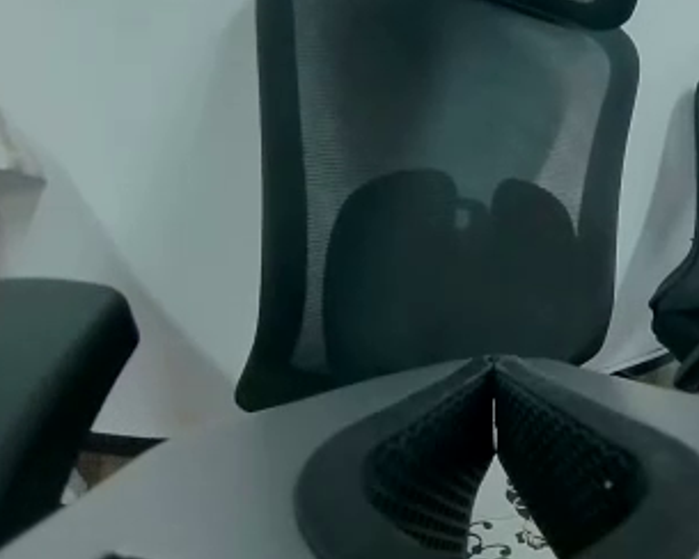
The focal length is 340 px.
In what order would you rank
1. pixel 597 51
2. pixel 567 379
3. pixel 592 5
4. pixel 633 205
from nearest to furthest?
pixel 567 379 → pixel 592 5 → pixel 597 51 → pixel 633 205

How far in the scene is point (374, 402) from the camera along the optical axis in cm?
9.6

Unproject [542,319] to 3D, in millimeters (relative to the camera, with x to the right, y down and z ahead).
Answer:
(237, 62, 402)

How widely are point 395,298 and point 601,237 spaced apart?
287mm

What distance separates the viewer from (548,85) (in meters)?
0.327

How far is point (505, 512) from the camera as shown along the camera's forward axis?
28.7 cm

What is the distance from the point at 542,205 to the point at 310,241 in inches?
10.38

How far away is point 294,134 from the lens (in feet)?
1.078

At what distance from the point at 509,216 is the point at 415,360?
0.197 meters

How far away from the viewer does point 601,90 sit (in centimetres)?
33.4

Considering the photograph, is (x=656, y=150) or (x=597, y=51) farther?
(x=656, y=150)

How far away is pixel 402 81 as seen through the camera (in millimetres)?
326

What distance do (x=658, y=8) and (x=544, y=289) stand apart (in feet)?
2.051

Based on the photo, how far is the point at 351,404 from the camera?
0.096m

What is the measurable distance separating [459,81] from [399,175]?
0.130 metres

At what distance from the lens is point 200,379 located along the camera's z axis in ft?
2.128

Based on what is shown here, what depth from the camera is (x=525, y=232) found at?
0.364 meters

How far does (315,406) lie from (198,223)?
46.3cm

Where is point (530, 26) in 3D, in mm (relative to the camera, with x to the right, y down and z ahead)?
(201, -308, 307)

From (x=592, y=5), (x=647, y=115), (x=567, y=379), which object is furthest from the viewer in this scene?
(x=647, y=115)

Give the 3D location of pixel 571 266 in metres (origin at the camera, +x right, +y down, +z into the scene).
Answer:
(0.276, -0.005, 0.382)

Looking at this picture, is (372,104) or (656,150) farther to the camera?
(656,150)

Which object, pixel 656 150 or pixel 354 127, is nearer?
pixel 354 127
